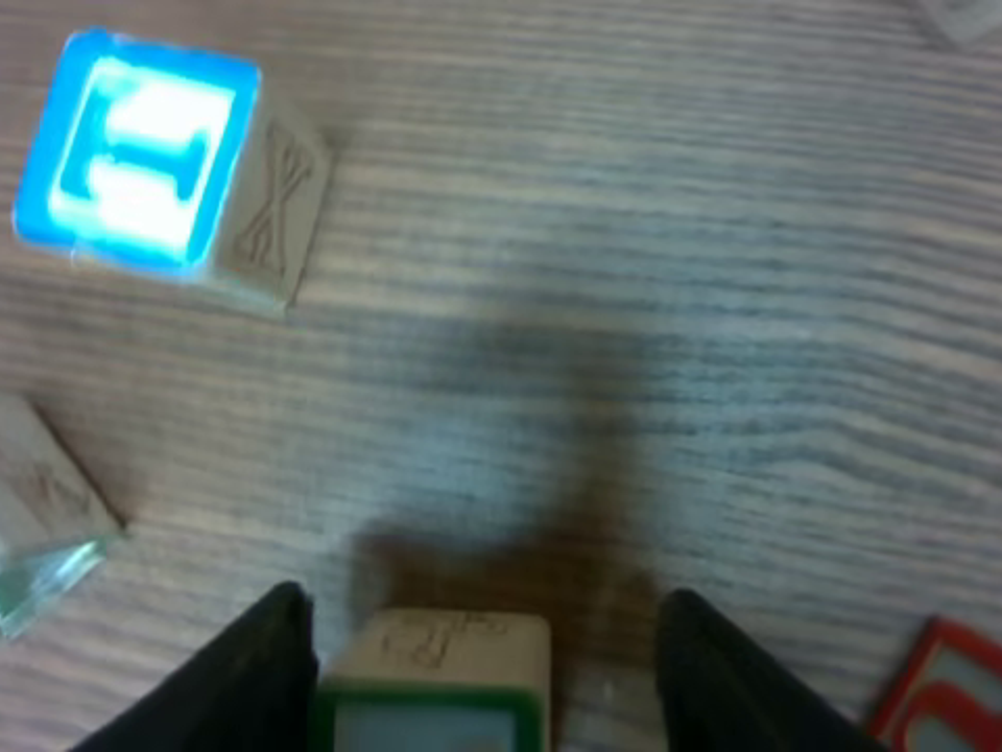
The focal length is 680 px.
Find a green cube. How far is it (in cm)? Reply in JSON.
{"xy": [435, 679], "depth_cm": 7.8}
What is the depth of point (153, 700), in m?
0.062
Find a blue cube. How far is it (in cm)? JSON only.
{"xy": [155, 168], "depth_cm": 9.1}
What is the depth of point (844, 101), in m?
0.112
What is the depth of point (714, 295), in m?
0.113
